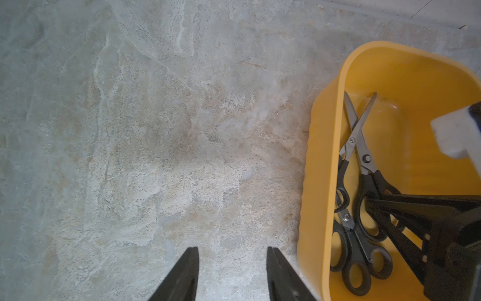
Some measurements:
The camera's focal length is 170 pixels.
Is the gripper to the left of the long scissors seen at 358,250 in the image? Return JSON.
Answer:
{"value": true}
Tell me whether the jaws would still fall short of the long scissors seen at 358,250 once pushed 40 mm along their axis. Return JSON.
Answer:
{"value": true}
